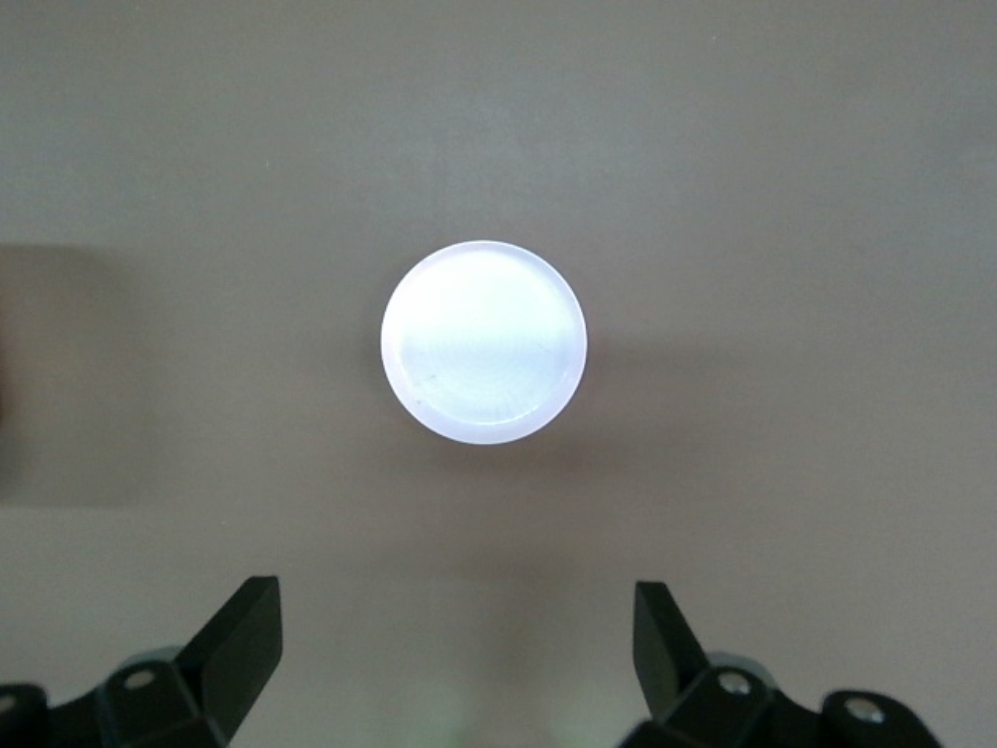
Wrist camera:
<question>How wide is the round white plate from the gripper's point of view? Reply in plain English.</question>
<answer>About 0.186 m.</answer>
<question>From where this photo was taken, how far away is the bare table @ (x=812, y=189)? Reply in plain English.</question>
<answer>Approximately 0.524 m.</answer>
<question>Where along the depth axis is the round white plate, counting from the camera? Reply in plain English.</question>
<answer>The round white plate sits about 0.553 m away.</answer>
